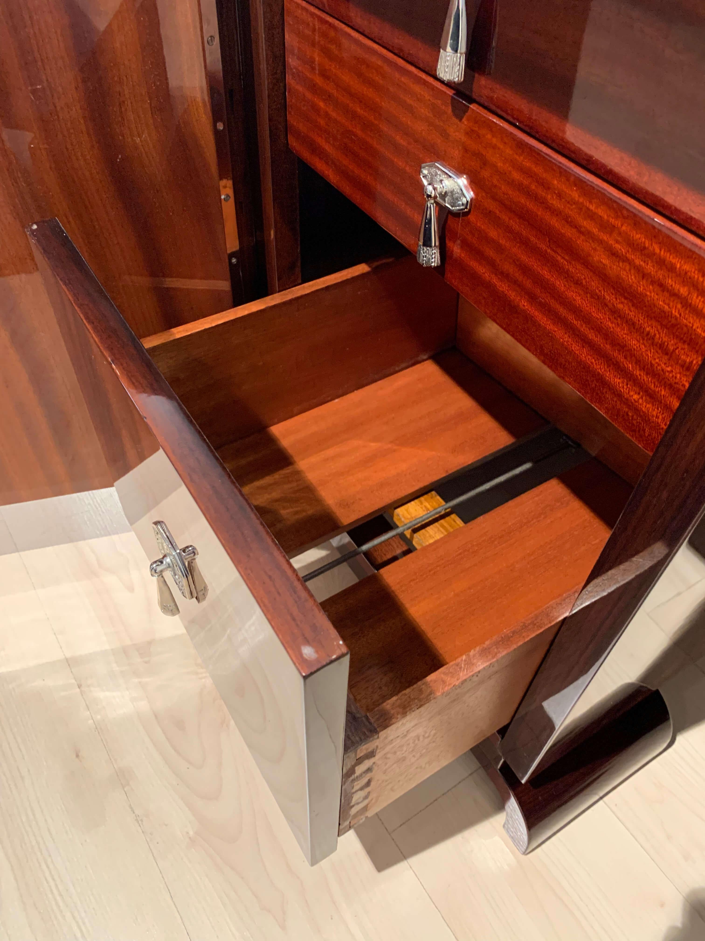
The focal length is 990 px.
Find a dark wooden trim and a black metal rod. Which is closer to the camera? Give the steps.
Dark wooden trim: at (193, 460), depth ~ 54.9 cm
Black metal rod: at (418, 521), depth ~ 86.4 cm
Comparison: 54.9 < 86.4
Answer: dark wooden trim
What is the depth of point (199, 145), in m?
0.748
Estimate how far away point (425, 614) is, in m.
0.776
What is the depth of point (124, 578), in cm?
100.6
